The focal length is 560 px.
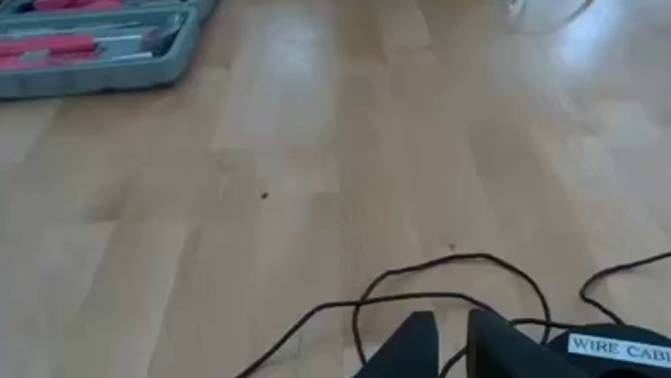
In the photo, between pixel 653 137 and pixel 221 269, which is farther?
pixel 653 137

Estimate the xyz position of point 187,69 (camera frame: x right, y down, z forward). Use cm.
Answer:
(-12.3, -10.0, 49.8)

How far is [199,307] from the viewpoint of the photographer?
27.1cm

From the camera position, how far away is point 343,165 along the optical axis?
1.180ft

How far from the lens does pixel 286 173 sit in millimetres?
359

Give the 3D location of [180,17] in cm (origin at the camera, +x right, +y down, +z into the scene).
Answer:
(-13.7, -15.3, 53.6)

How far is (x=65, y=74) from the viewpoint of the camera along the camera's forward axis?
46.5cm

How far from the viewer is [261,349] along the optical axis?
0.809 ft

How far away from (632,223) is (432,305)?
0.413 feet

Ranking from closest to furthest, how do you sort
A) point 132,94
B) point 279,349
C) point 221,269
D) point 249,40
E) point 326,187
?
point 279,349 → point 221,269 → point 326,187 → point 132,94 → point 249,40

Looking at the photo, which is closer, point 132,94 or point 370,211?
point 370,211

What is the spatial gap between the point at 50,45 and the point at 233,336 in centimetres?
37.2

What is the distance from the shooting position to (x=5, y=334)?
0.271m

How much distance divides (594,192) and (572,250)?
54 mm

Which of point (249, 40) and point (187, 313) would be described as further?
point (249, 40)

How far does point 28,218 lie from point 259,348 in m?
0.184

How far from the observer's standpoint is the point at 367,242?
11.71 inches

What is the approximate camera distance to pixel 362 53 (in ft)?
1.611

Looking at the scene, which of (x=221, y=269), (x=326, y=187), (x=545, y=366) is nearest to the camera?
(x=545, y=366)

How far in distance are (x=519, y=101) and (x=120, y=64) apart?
30.5 centimetres

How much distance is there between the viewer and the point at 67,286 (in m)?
0.295

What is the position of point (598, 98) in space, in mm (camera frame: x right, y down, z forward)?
(193, -67, 397)

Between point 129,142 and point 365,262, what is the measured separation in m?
0.210
